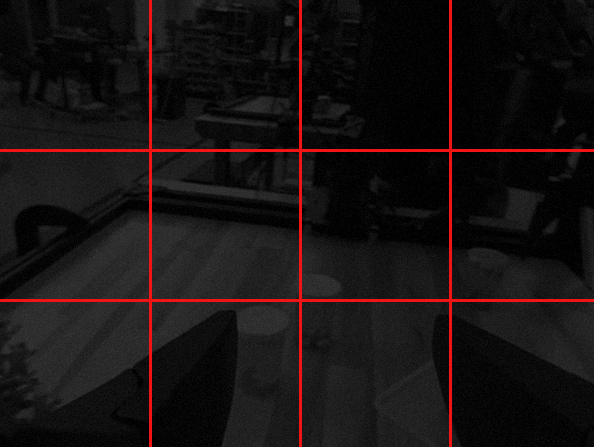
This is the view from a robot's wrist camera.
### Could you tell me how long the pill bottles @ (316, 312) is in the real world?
7.7cm

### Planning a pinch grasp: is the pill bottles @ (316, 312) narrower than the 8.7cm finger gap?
yes

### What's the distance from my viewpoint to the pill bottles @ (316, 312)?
44.6cm

